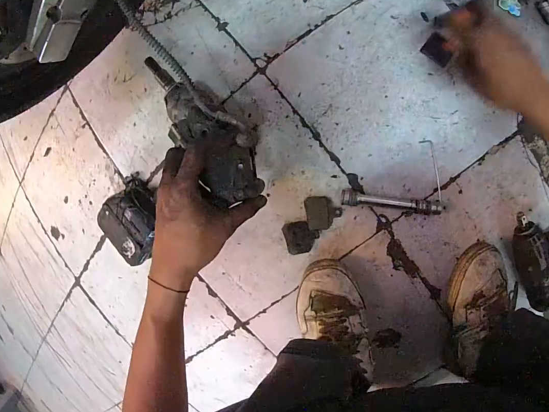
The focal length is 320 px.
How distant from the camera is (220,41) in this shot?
1.454ft

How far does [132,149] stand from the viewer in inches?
20.18

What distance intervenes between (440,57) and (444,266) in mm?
324

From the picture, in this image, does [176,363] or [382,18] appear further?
[382,18]

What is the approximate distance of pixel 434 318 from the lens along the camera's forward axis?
18.13 inches

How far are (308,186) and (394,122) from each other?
157mm

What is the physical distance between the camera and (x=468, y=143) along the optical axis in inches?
15.46

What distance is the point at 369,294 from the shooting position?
477 millimetres

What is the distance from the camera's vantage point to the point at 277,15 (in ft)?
1.36

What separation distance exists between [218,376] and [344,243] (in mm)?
389

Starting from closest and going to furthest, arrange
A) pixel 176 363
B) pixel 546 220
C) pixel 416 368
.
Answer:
1. pixel 176 363
2. pixel 546 220
3. pixel 416 368

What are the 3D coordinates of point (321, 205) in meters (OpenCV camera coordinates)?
(0.069, 0.000, 0.463)

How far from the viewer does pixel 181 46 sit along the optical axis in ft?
1.51

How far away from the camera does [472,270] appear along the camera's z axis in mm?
366

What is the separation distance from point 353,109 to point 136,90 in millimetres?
364

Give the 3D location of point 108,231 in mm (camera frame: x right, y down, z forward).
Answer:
(-275, 34, 467)

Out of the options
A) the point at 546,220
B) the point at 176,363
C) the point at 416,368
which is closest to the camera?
the point at 176,363

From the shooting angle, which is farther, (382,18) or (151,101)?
(151,101)

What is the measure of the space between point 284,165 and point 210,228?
0.608 feet

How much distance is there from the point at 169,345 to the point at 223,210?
0.15 meters

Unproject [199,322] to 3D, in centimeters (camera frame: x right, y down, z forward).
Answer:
(-14.9, 21.7, 56.2)

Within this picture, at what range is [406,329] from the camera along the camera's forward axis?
47.4 centimetres
